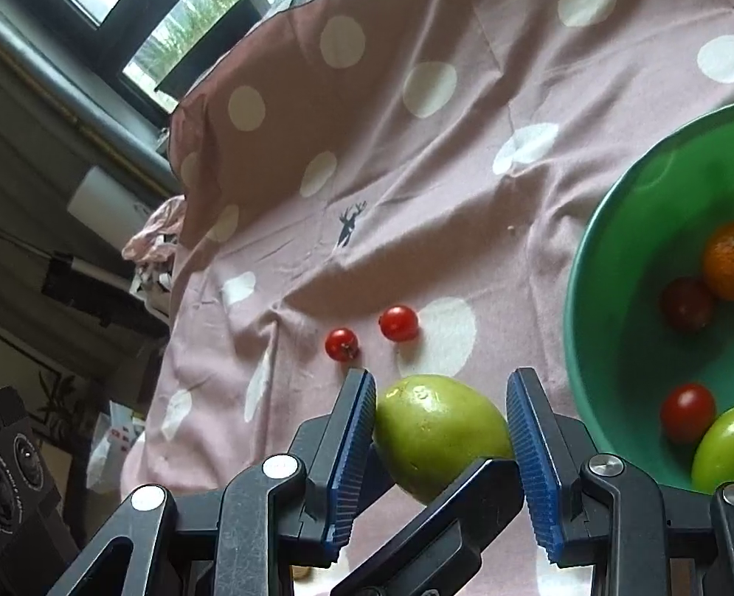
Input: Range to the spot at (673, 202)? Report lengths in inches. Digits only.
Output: 7.4
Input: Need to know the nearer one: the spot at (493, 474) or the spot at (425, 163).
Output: spot at (493, 474)
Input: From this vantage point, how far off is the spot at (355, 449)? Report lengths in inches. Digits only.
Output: 3.7
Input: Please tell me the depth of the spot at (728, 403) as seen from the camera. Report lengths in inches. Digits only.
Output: 6.3
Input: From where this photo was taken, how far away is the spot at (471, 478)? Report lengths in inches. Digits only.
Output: 3.6
